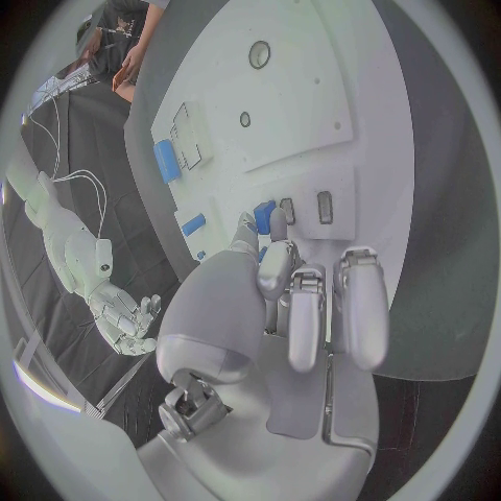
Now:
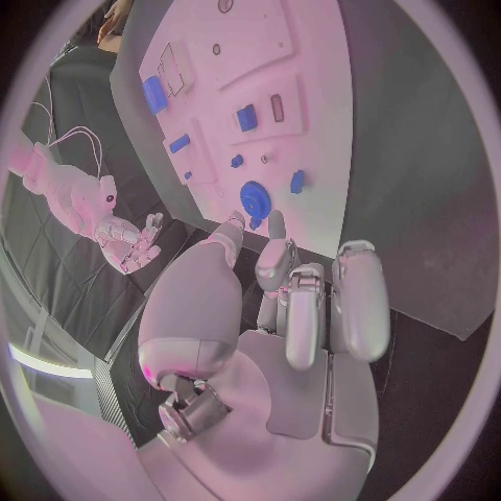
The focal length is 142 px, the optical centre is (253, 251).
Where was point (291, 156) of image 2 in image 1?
[333, 260]
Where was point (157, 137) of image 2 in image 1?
[168, 205]
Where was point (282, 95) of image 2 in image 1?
[333, 193]
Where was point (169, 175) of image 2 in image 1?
[180, 246]
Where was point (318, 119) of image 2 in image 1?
[372, 223]
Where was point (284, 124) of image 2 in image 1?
[332, 227]
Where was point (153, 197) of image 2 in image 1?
[162, 255]
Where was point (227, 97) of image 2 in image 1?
[256, 182]
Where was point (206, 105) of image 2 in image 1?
[227, 186]
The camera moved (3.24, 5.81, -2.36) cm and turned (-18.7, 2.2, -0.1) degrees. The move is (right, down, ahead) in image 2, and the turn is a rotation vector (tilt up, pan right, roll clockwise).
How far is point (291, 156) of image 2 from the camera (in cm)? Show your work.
In image 1: (333, 260)
Lens distortion: too large to triangulate
Depth ~ 15.8 cm
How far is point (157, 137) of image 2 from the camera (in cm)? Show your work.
In image 1: (168, 205)
Lens distortion: too large to triangulate
Depth ~ 30.3 cm
